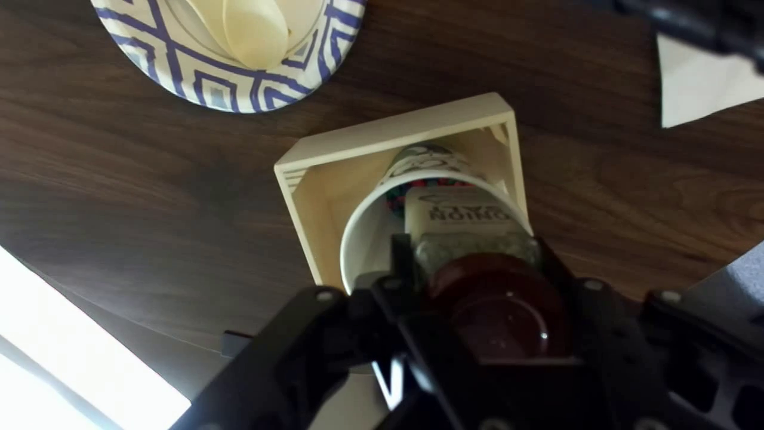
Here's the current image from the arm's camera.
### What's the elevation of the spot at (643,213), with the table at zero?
0.0 in.

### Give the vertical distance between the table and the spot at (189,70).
1.2 in.

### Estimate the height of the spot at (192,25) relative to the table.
0.6 in.

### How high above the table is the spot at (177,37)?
0.8 in.

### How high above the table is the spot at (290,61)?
0.7 in.

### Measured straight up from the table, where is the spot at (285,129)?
0.0 in.

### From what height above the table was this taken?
11.2 in.

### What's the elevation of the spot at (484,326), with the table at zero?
7.3 in.

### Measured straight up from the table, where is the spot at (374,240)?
3.5 in.

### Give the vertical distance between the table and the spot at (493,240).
6.0 in.

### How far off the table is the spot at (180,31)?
0.8 in.

